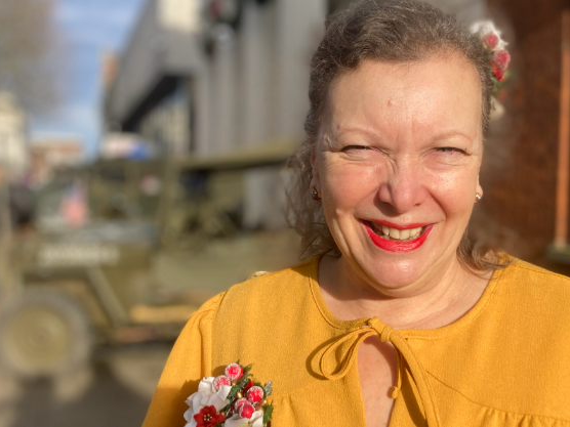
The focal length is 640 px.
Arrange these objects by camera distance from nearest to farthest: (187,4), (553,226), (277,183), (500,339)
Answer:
1. (500,339)
2. (553,226)
3. (277,183)
4. (187,4)

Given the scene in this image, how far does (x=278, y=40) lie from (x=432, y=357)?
35.4ft

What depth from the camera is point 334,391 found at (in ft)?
4.15

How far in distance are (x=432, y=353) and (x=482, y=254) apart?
0.93 feet

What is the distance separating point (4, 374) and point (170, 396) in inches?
187

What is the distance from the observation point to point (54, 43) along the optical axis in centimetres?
1711

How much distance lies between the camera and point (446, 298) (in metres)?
1.33

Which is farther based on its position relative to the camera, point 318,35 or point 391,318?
point 318,35

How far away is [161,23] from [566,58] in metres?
14.1

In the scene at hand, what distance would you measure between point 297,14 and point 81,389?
7364 millimetres

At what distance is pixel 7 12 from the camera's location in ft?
52.3

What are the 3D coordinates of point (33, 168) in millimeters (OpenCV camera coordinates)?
(-3472, -622, 8817)

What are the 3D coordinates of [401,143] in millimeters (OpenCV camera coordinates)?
(221, -132, 1203)

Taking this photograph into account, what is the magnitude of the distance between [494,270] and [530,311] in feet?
0.45

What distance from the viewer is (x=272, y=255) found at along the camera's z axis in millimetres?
5561

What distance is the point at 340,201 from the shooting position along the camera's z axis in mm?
1284

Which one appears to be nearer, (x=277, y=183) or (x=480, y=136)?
(x=480, y=136)

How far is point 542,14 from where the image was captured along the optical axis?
485 cm

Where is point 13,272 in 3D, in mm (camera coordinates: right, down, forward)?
(-2364, 518, 5574)

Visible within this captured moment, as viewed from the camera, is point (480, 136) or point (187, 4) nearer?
point (480, 136)

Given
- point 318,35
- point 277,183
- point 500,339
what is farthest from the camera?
point 277,183

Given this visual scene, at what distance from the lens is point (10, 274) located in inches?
230

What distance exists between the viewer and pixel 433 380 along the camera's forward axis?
1.19 metres
